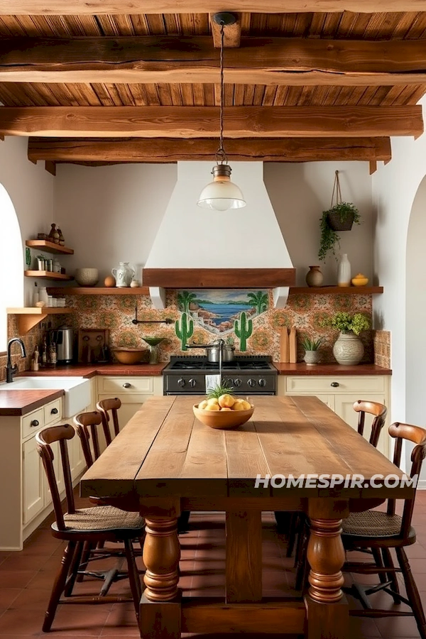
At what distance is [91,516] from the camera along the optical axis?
2.70m

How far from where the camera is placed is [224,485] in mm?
2082

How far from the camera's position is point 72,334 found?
227 inches

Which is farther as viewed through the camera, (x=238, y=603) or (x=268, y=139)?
(x=268, y=139)

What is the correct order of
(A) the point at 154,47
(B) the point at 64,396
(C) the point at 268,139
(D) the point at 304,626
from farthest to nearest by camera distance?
(C) the point at 268,139 → (B) the point at 64,396 → (A) the point at 154,47 → (D) the point at 304,626

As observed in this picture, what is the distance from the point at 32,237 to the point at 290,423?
3099 mm

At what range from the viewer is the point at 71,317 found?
233 inches

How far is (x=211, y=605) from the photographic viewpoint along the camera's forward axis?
2344 millimetres

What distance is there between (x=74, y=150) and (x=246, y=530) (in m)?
3.81

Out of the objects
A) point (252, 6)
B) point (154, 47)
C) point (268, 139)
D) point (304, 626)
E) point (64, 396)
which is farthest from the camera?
point (268, 139)

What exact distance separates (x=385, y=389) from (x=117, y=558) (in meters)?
2.77

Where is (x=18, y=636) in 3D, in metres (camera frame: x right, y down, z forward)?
(-0.83, 1.35, 2.53)

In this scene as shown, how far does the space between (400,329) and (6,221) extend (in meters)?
3.30

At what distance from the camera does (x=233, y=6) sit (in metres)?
2.81

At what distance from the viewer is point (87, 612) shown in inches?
108

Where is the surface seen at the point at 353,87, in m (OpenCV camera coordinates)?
(0.97, -1.61, 4.12)

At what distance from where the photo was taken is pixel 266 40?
134 inches

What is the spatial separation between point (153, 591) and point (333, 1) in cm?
269

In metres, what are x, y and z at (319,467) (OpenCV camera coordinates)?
(0.40, 0.55, 2.20)

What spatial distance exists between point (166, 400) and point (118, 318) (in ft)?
7.05

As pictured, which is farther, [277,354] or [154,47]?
[277,354]

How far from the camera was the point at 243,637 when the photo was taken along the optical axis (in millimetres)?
2518

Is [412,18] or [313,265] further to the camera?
[313,265]
